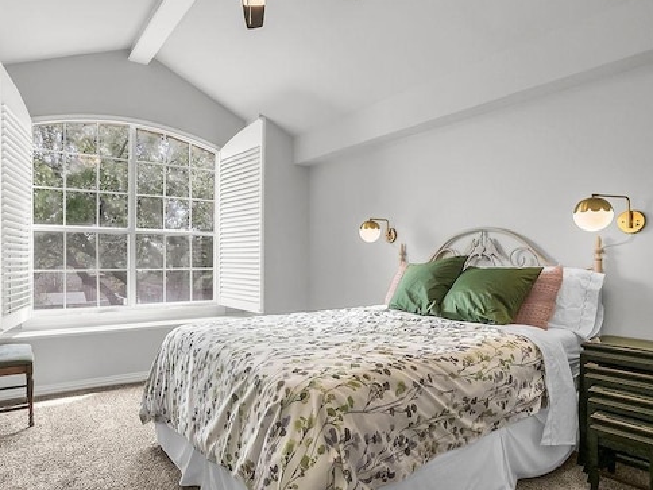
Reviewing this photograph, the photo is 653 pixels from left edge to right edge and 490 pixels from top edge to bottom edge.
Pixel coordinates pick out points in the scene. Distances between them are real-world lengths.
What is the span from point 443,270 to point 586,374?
1.12 m

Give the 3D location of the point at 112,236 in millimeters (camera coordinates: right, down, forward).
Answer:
(-2119, -78, 4554)

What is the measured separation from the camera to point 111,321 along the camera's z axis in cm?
445

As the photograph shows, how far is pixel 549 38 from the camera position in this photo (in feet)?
9.69

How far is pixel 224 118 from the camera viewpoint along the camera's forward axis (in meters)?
5.14

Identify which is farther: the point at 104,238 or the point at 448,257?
the point at 104,238

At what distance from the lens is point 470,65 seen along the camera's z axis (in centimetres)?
337

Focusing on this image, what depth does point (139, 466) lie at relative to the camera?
8.26 feet

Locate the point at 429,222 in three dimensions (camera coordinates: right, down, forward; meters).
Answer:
(0.84, -0.18, 3.93)

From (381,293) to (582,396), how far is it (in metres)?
2.04

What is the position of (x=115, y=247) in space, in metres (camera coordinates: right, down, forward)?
(-2.09, 0.03, 4.55)

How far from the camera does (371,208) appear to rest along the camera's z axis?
445 centimetres

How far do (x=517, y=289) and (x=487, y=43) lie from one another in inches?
62.7

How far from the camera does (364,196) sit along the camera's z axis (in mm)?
4530

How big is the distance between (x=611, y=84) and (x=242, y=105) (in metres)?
3.31

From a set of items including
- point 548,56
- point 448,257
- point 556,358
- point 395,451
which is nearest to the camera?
point 395,451

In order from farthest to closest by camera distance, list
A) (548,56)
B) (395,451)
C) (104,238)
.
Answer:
(104,238)
(548,56)
(395,451)

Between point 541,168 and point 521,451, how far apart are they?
1.80 metres

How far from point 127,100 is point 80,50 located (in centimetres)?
57

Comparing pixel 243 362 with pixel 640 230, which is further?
pixel 640 230

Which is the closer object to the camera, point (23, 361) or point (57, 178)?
point (23, 361)

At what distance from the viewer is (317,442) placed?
4.88 ft

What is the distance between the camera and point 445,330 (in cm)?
263
